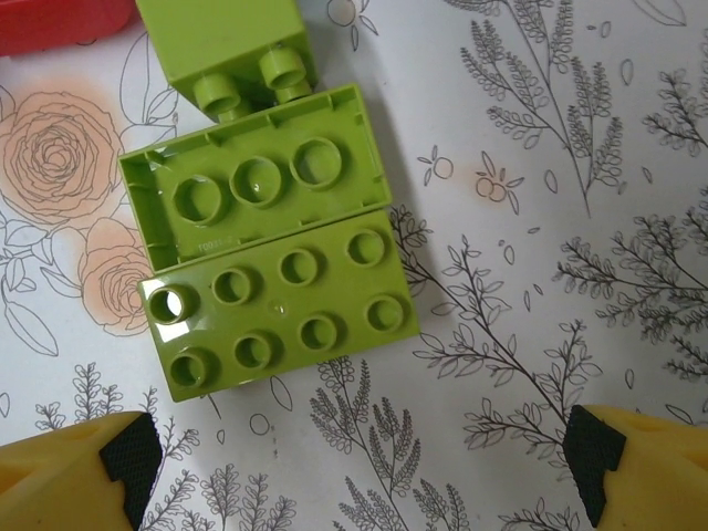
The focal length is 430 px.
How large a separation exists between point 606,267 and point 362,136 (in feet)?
0.26

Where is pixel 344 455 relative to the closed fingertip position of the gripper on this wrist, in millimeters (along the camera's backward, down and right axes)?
(-32, 20, -5)

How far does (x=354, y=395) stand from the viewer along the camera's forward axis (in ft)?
0.41

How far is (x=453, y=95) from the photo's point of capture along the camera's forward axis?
12.0 centimetres

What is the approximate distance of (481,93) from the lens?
0.12 meters

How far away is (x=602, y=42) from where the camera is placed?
0.12 meters

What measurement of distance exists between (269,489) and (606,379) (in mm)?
103

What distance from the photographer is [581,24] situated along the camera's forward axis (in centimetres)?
11.9

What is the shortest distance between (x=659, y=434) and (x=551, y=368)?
49 millimetres

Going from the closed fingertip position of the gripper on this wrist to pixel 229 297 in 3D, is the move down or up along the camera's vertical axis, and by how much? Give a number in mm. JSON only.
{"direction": "up", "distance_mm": 28}

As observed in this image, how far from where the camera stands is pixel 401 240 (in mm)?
122

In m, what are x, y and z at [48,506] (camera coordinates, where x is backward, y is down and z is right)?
(-0.062, 0.035, -0.045)

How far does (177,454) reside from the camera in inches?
4.93

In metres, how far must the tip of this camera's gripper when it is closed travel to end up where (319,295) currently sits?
0.03

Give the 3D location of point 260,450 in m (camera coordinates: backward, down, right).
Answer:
(-0.125, 0.054, -0.028)

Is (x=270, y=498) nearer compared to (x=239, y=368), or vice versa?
(x=239, y=368)

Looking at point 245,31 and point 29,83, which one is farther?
point 29,83

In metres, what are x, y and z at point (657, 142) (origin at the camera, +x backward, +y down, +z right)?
(-0.120, -0.035, 0.085)

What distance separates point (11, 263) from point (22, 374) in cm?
3.2

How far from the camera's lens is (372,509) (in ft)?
0.41

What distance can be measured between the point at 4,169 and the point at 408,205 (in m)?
0.12

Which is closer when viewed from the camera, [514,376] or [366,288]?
[366,288]

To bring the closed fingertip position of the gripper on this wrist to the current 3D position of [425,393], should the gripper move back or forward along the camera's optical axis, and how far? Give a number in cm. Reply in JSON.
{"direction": "forward", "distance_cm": 3.1}

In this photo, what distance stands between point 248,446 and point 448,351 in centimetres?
6.4

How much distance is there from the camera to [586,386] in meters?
0.12
